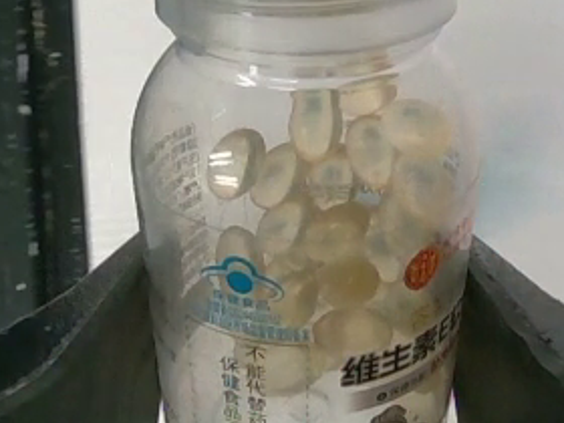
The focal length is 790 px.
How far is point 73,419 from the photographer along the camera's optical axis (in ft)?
0.287

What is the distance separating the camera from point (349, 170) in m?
0.099

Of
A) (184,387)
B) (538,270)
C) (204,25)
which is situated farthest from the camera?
(538,270)

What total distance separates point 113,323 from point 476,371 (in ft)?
0.175

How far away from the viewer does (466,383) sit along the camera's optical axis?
12.6 cm

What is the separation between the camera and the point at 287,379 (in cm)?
11.1

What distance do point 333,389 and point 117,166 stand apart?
0.343 meters

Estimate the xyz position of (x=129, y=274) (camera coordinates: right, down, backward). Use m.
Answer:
(-0.023, 0.009, -0.120)

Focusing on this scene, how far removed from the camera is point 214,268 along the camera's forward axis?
0.105 metres

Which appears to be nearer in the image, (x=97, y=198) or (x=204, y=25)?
(x=204, y=25)

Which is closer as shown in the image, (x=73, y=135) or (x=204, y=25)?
(x=204, y=25)

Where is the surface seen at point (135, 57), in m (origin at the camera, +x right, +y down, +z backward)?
(-0.081, -0.087, -0.441)

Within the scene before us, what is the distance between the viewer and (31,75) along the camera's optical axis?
0.444m

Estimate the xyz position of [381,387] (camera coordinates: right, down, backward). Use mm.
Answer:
(14, 25, -114)

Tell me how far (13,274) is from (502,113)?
28.2 centimetres

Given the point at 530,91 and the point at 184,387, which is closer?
the point at 184,387

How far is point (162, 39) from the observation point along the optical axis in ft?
1.451

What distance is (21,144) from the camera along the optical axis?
43.7 centimetres

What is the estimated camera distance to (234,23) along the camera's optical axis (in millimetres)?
93

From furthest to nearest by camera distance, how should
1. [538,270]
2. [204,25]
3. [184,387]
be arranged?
[538,270]
[184,387]
[204,25]

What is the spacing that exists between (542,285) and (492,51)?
0.133 m

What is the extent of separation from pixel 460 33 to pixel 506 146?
0.226 feet

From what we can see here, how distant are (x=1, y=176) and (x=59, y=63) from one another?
0.233 feet
